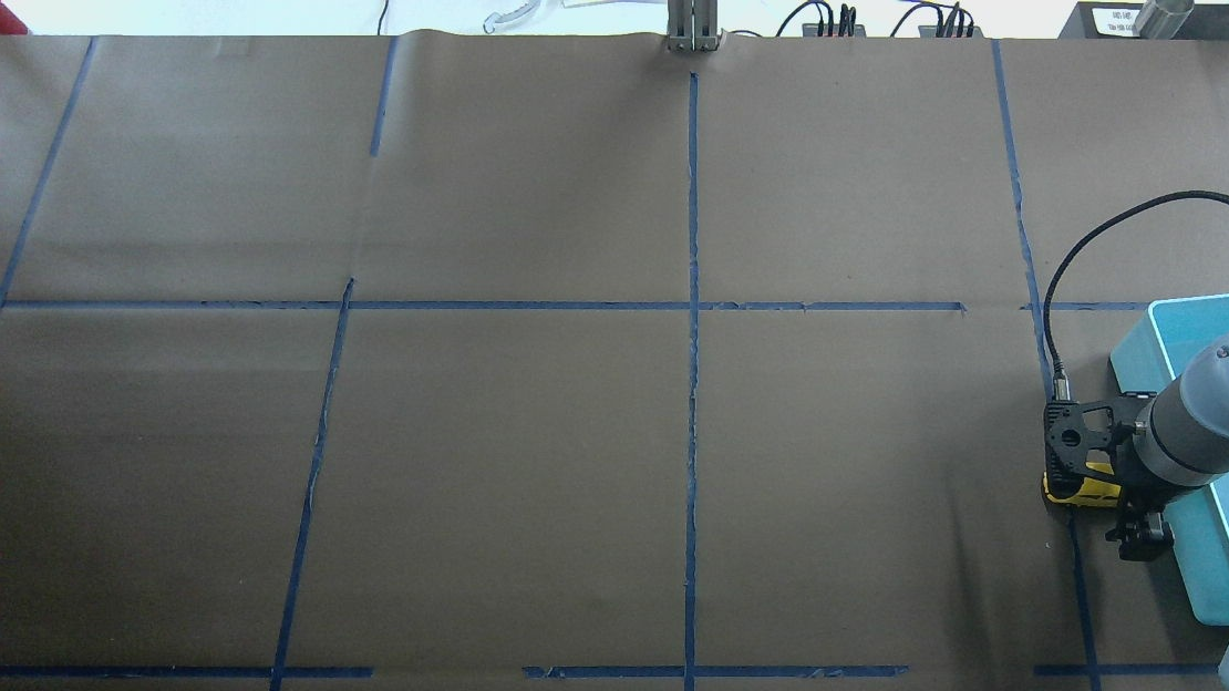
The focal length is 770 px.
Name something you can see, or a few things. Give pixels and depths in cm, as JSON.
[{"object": "aluminium frame post", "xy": [691, 24], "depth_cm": 99.0}]
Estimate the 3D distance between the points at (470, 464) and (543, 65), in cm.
54.8
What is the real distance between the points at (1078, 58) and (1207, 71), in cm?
16.9
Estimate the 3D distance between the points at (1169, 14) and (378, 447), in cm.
118.0
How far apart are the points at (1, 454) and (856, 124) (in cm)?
103.9
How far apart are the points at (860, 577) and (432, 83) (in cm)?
80.9
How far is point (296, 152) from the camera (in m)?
0.973
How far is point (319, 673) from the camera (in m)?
0.754
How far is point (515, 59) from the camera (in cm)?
102.6
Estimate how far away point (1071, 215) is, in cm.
94.3
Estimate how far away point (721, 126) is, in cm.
98.5
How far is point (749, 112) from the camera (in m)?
0.996
